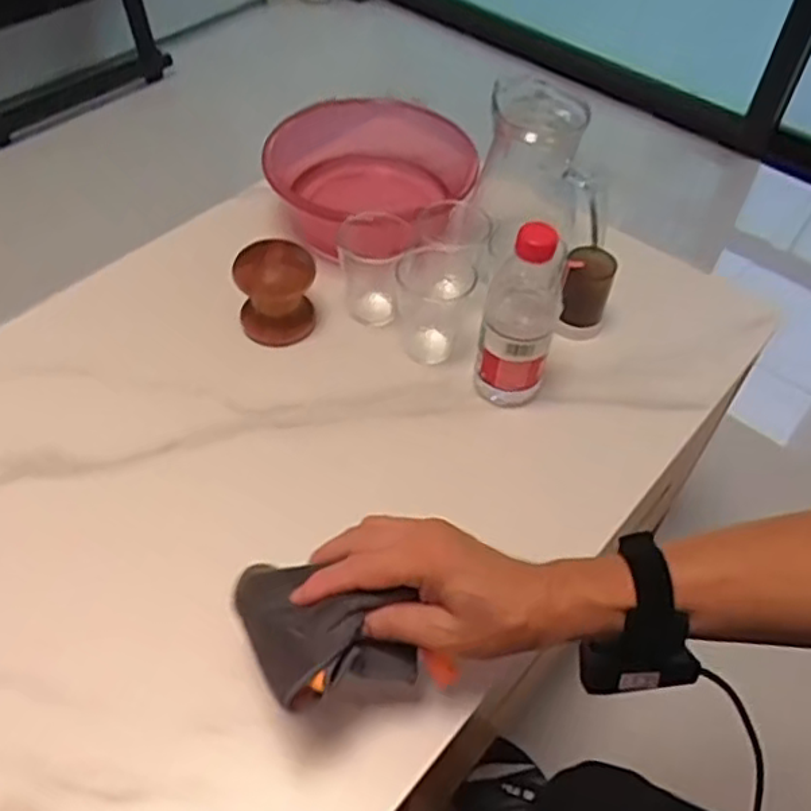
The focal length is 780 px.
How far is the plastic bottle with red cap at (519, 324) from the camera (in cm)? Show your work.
Opposite edges: (541, 221), (501, 406)
Real size ≈ 16.3 cm
Apparent size = √((541 − 501)² + (406 − 221)²) = 189 px
Depth = focal length × real size / apparent size = 780 × 16.3 / 189 = 67.3 cm
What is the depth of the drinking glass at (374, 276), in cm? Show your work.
Opposite edges: (384, 213), (358, 321)
Real size ≈ 10.8 cm
Apparent size = √((384 − 358)² + (321 − 213)²) = 111 px
Depth = focal length × real size / apparent size = 780 × 10.8 / 111 = 75.9 cm
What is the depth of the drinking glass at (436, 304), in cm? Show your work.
Opposite edges: (436, 245), (436, 365)
Real size ≈ 11.4 cm
Apparent size = 365 − 245 = 120 px
Depth = focal length × real size / apparent size = 780 × 11.4 / 120 = 74.1 cm
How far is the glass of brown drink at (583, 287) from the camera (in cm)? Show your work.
Opposite edges: (596, 246), (579, 339)
Real size ≈ 9.3 cm
Apparent size = √((596 − 579)² + (339 − 246)²) = 95 px
Depth = focal length × real size / apparent size = 780 × 9.3 / 95 = 76.4 cm
